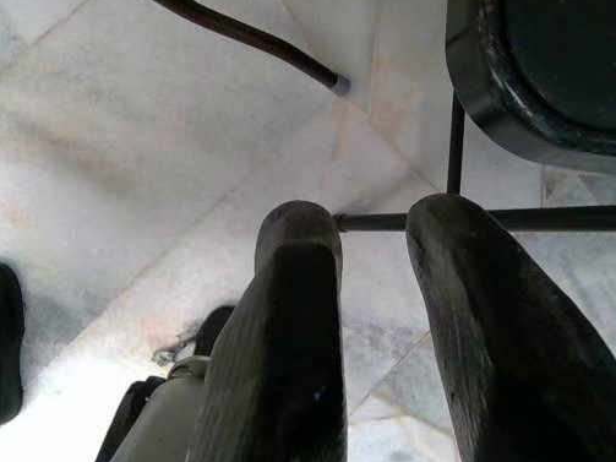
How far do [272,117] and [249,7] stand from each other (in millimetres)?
156

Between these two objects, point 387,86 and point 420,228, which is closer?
point 420,228

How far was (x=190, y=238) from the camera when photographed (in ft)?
2.15

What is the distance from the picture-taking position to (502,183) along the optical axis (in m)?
0.70

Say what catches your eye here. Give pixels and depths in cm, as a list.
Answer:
- tiled floor [104, 135]: 65.1 cm
- chair leg [227, 21]: 54.2 cm

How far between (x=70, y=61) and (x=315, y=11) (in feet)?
1.11

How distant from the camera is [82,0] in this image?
0.65 m

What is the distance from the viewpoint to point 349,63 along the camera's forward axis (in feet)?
2.21

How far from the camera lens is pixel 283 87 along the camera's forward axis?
26.29 inches

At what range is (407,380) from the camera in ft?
2.23

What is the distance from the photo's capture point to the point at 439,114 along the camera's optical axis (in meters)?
0.68

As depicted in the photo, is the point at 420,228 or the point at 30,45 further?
the point at 30,45

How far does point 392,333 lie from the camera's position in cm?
67.9

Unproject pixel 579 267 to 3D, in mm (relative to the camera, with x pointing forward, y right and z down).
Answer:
(716, 397, 53)

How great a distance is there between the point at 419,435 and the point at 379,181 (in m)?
0.35

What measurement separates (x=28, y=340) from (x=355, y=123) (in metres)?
0.51

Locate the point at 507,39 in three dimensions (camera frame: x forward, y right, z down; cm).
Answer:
(26.3, 11.0, -10.5)
